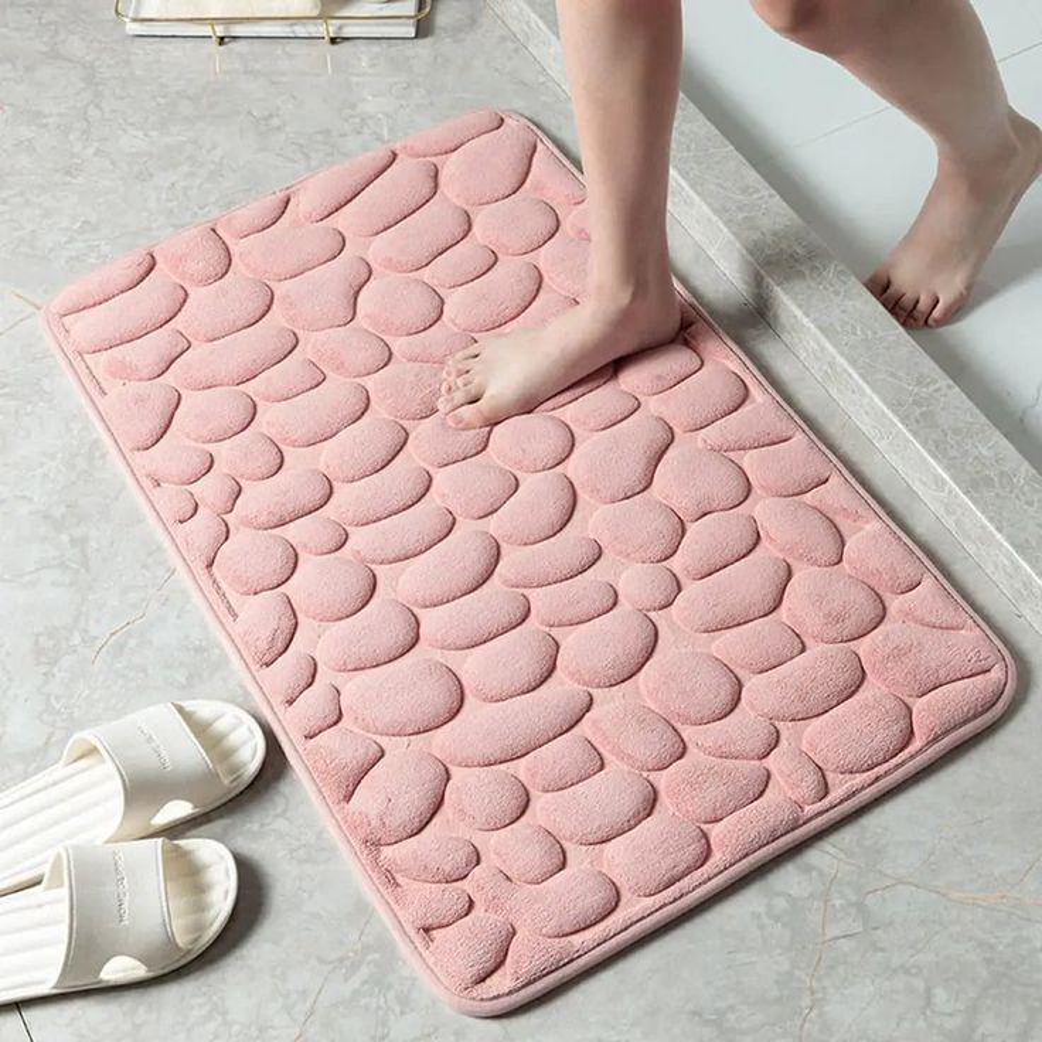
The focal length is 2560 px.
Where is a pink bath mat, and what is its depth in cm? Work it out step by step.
Position in the image: (513, 565)
Edge pixels: (173, 239), (810, 834)
Span in pixels = sqrt((810 - 173)^2 + (834 - 239)^2) = 872 px
Actual span: about 70.0 cm
Distance from the camera = focal length * actual span / span in pixels = 2560 * 70.0 / 872 = 205.5 cm
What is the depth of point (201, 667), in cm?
203.7
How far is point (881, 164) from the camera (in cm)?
232.3
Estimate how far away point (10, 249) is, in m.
2.307
